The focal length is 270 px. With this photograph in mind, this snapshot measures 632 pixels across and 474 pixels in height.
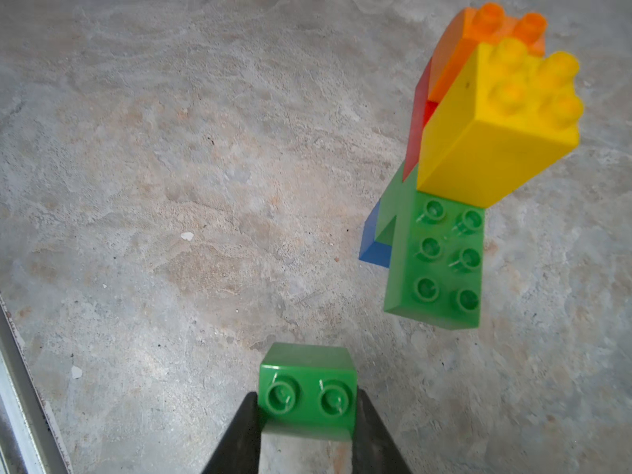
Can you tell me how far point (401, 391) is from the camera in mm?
183

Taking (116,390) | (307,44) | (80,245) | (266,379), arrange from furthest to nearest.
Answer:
1. (307,44)
2. (80,245)
3. (116,390)
4. (266,379)

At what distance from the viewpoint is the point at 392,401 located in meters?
0.181

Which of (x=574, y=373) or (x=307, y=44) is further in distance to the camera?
(x=307, y=44)

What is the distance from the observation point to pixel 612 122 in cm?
29.2

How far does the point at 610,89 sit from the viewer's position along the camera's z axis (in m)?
0.309

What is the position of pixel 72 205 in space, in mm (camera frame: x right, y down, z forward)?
(-199, -24, 207)

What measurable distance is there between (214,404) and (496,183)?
0.634ft

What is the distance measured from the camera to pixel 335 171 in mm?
241

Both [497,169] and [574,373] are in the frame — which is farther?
[574,373]

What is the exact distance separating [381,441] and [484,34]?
134 millimetres

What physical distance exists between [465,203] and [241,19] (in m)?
0.310

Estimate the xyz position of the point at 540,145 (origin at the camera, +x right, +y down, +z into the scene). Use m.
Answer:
(0.070, -0.026, 0.088)

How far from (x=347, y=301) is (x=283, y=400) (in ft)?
0.400

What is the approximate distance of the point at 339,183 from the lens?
0.779 ft

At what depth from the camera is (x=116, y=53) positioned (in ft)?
0.874

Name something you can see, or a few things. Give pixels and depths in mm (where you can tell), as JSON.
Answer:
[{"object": "half-built fork", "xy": [463, 172], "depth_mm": 104}, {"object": "yellow brick", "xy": [495, 123], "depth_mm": 87}, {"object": "orange brick", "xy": [466, 53]}, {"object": "small green brick", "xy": [308, 386], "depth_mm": 85}]

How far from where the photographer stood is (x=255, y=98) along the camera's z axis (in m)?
0.262
